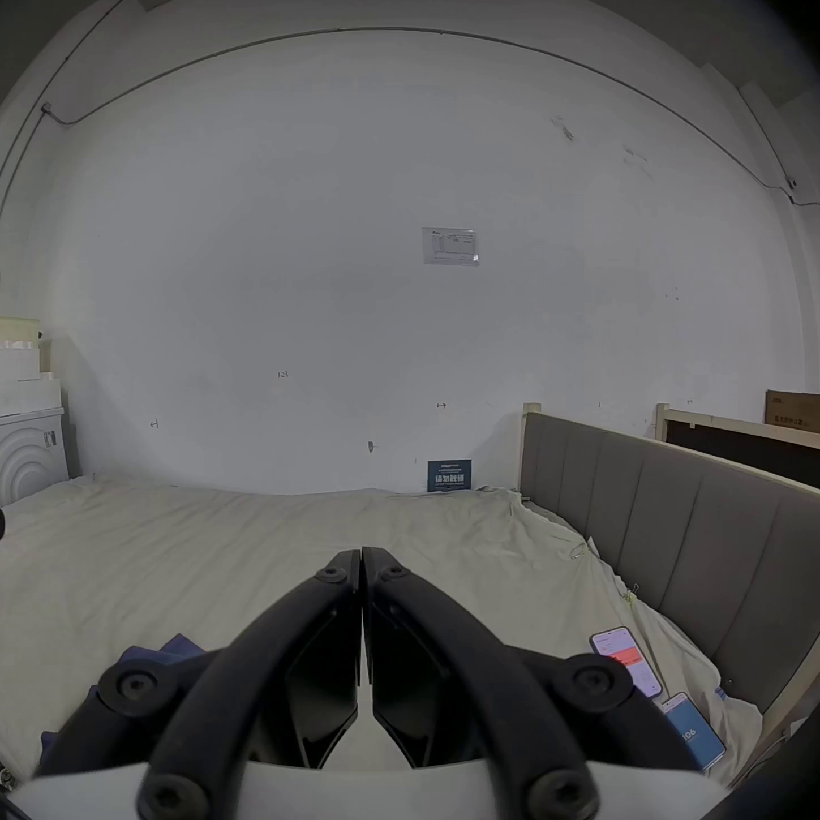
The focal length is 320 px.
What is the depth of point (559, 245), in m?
1.12
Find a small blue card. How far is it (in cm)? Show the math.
Position in the image: (443, 473)
Edges: (427, 476), (471, 474)
Span in the image = sqrt((471 - 427)^2 + (476 - 474)^2) = 44 px
True span ≈ 17.8 cm
Depth = focal length * true span / span in the image = 320 * 17.8 / 44 = 129.5 cm
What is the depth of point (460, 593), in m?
0.56
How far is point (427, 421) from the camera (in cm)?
121.7
